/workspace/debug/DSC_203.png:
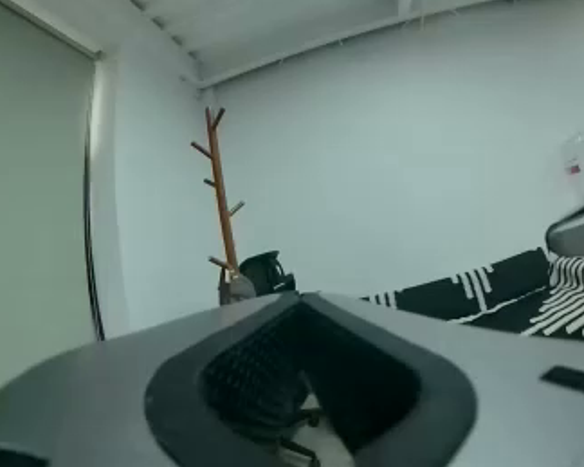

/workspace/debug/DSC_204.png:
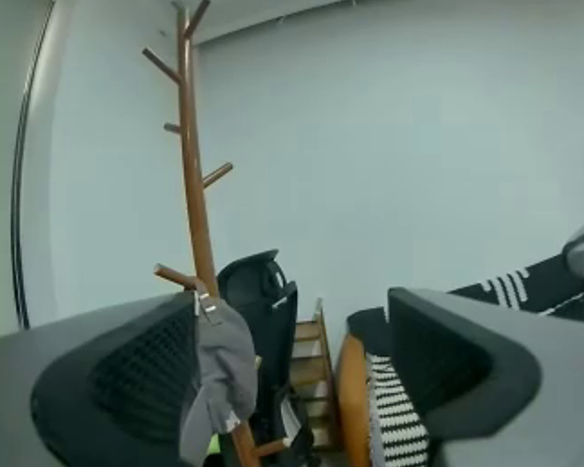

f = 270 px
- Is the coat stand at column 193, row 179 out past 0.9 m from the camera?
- no
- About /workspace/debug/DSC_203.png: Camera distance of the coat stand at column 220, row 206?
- 0.93 m
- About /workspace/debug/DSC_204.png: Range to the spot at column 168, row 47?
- 1.61 m
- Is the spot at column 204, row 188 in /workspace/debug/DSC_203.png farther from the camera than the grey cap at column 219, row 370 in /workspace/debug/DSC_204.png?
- yes
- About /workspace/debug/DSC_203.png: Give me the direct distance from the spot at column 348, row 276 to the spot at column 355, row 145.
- 1.03 m
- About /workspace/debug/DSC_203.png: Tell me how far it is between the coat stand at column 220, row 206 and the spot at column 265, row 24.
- 1.86 m
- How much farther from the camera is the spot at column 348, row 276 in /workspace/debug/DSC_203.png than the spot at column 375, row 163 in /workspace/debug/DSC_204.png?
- 0.51 m
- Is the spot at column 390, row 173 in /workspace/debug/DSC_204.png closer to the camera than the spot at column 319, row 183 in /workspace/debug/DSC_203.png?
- yes
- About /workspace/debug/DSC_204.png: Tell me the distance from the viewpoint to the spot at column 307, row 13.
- 1.60 m
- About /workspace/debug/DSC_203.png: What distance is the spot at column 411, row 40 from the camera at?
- 1.82 m
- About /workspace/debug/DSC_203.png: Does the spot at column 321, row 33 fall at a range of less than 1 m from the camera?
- no
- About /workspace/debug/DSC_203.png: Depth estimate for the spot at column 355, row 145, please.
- 2.03 m
